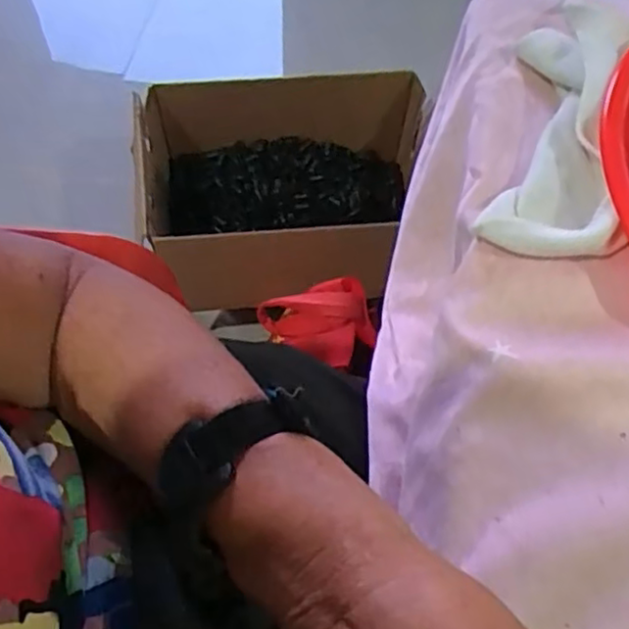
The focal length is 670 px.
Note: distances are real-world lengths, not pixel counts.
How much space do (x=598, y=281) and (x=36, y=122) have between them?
1.141 m

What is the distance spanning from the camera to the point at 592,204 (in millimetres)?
360

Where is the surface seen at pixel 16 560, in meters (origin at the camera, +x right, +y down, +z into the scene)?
(-0.096, 0.079, 0.216)

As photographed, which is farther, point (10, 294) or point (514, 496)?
point (514, 496)

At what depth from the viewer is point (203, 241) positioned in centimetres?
74.2

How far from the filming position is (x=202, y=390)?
261 millimetres

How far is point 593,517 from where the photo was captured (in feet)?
1.008

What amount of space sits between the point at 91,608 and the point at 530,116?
0.349 m

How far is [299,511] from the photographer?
0.695ft

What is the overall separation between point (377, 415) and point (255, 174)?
0.595m

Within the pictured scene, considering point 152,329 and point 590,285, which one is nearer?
point 152,329

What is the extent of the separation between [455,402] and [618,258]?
125 mm

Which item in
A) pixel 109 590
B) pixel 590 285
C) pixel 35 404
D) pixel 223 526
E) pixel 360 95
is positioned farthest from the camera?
pixel 360 95

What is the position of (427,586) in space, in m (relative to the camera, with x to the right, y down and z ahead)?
(0.030, 0.073, 0.181)

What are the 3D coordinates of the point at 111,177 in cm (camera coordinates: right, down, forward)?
(-35.5, -23.9, 117.4)

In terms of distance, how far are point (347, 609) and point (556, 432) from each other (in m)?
0.175

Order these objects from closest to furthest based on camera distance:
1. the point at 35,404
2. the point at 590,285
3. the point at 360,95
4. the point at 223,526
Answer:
1. the point at 223,526
2. the point at 35,404
3. the point at 590,285
4. the point at 360,95

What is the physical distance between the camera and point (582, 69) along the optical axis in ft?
1.310

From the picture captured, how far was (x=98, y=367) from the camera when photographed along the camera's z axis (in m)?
0.285

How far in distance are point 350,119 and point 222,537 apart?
75.2 centimetres

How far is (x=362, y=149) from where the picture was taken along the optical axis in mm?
945

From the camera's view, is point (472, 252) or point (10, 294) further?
point (472, 252)

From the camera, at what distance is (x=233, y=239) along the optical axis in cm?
74.1
